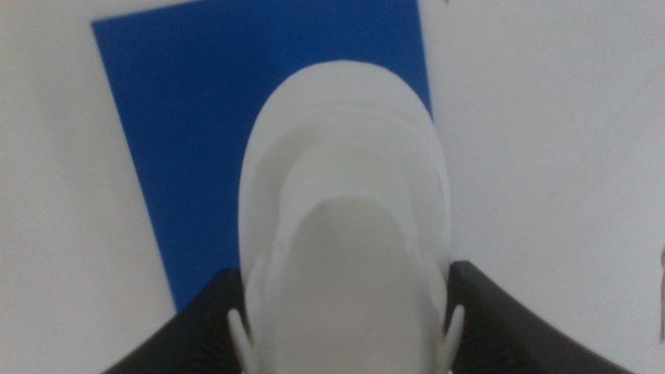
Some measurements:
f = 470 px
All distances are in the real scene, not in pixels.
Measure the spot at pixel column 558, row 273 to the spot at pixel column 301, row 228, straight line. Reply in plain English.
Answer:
The distance is about 3.8 inches.
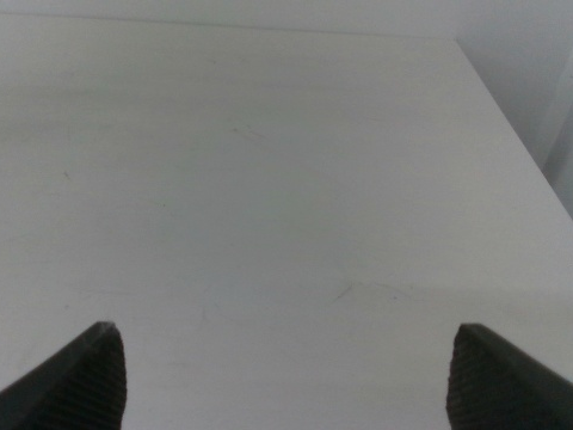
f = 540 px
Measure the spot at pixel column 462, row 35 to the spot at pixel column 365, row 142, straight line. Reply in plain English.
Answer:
The distance is about 11.3 inches.
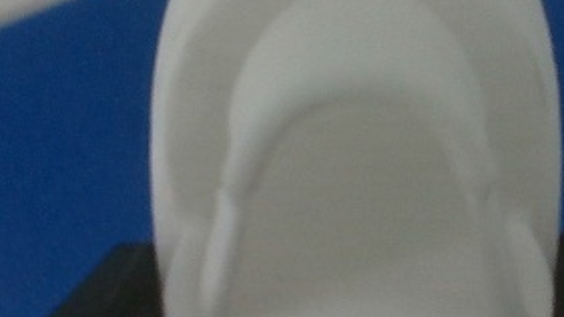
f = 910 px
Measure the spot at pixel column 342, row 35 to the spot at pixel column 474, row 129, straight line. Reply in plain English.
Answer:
The distance is about 1.0 inches.
